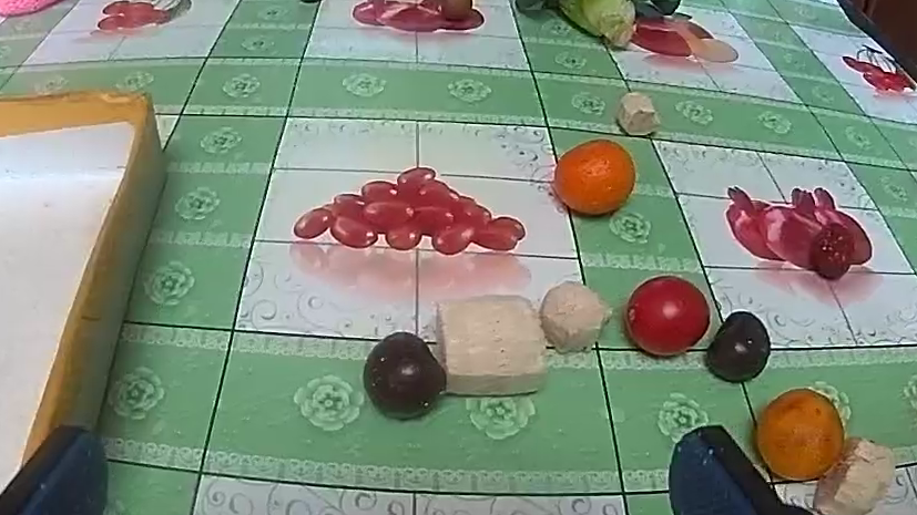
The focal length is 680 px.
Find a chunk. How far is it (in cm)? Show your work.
Position in the image: (491, 338)
Edges: (440, 345), (544, 345)
Apparent size = 544 − 440 = 104 px
Physical size ≈ 3.4 cm
Depth = focal length × physical size / apparent size = 680 × 3.4 / 104 = 22.2 cm
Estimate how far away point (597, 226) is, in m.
0.293
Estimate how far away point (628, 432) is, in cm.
21.8
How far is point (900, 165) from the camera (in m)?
0.345
